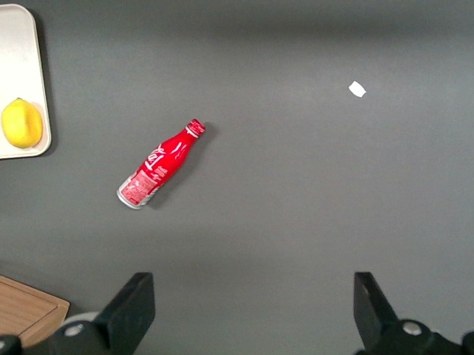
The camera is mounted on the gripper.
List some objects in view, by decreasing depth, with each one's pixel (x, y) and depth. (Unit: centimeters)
small white paper piece: [357, 89]; 57.9 cm
red coca-cola bottle: [170, 154]; 54.4 cm

